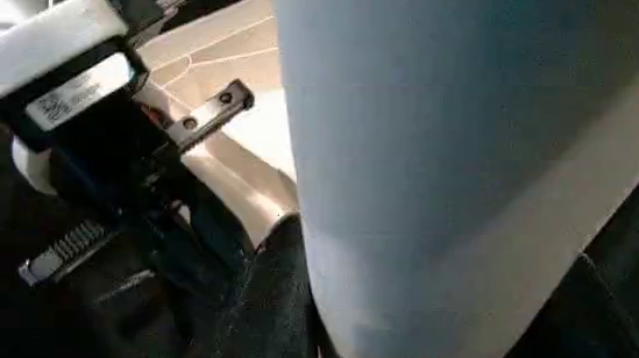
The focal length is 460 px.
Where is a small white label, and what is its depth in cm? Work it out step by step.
Location: (65, 101)
Endpoints: (33, 120), (130, 64)
Apparent size = √((130 - 33)² + (120 - 64)²) = 112 px
Actual size ≈ 3.4 cm
Depth = focal length · actual size / apparent size = 460 · 3.4 / 112 = 14.0 cm
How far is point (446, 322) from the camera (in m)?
0.068
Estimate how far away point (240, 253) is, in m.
0.213
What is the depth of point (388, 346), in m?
0.073
